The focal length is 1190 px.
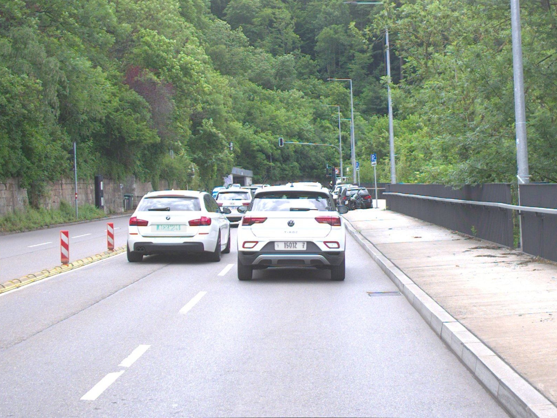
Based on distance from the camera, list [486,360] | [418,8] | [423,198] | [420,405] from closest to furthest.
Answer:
[420,405] → [486,360] → [418,8] → [423,198]

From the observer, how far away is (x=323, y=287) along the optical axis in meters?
18.5

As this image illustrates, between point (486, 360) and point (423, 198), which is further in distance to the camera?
point (423, 198)

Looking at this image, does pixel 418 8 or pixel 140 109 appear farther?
pixel 140 109

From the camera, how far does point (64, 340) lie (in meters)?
12.0

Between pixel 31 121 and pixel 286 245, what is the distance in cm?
2891

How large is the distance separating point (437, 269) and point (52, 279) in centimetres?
640

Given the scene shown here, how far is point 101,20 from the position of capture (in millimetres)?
55707

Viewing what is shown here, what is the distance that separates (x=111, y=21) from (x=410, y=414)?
1939 inches

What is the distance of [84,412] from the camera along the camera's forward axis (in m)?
8.33

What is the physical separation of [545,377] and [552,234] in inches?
465

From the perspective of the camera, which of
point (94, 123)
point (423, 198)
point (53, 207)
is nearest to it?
point (423, 198)

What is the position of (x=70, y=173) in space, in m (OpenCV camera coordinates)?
(-9.40, -1.60, 54.12)

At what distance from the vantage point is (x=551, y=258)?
20.6m

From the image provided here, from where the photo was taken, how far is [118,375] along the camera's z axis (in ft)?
32.9

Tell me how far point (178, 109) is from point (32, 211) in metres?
24.6

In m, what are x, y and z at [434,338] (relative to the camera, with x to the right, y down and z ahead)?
(1.66, 1.37, 12.70)

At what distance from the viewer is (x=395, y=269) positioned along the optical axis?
21.2 meters

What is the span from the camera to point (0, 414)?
8165 millimetres

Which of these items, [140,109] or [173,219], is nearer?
[173,219]

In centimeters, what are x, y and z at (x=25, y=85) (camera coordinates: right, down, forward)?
(-883, -427, 4180)

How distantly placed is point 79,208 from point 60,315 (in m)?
43.1

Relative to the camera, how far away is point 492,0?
28.1m
